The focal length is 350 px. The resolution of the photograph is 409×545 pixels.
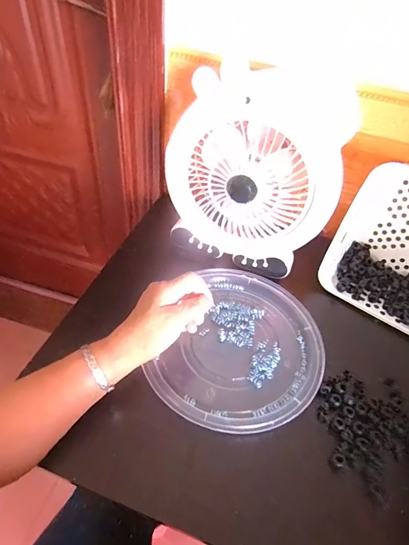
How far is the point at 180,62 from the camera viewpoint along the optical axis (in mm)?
540

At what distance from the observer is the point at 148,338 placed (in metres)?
0.359

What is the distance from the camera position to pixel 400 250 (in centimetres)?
57.3

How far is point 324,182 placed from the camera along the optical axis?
1.506ft

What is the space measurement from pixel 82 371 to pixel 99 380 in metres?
0.020

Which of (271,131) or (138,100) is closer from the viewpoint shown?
(271,131)

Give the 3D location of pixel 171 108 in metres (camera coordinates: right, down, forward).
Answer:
(-0.055, -0.273, 0.583)

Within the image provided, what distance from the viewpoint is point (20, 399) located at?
1.115 feet

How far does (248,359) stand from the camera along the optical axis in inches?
17.99

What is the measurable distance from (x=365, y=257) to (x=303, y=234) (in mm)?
145

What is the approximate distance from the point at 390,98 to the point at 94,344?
512 millimetres

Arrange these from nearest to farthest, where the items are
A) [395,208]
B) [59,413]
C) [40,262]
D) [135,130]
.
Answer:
[59,413] → [395,208] → [135,130] → [40,262]

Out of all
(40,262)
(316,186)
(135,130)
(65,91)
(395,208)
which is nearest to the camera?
(316,186)

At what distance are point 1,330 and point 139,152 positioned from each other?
130.1 centimetres

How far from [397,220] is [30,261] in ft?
4.617

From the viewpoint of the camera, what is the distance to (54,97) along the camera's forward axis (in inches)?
32.57

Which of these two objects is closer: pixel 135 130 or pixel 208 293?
pixel 208 293

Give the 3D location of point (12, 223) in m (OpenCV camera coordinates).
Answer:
(-0.743, -0.188, 1.346)

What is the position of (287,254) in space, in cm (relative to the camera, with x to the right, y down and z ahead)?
(12.9, -2.7, 54.0)

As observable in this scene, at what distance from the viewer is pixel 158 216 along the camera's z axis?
719mm

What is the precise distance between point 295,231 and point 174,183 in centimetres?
19.6

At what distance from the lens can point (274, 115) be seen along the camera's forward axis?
43.1 centimetres
